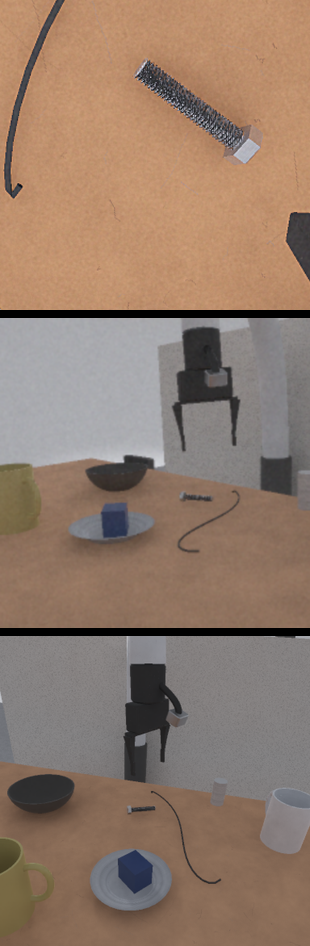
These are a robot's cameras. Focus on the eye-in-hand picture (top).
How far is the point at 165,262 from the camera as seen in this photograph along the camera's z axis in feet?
0.881

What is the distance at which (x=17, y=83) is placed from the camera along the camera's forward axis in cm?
23.0

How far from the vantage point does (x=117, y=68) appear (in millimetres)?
230

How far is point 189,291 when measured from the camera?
0.276m

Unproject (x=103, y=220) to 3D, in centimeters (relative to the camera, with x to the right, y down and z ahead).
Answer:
(-2.9, 3.7, 25.8)

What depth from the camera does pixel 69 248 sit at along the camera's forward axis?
0.863 feet

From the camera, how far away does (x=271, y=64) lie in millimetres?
232

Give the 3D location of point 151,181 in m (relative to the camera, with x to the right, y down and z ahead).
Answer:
(-0.002, 0.015, 0.251)

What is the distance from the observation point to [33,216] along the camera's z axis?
25.5 cm

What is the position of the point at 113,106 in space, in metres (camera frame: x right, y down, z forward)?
(-0.022, -0.025, 0.236)

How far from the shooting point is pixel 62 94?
233 mm

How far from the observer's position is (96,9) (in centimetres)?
22.0
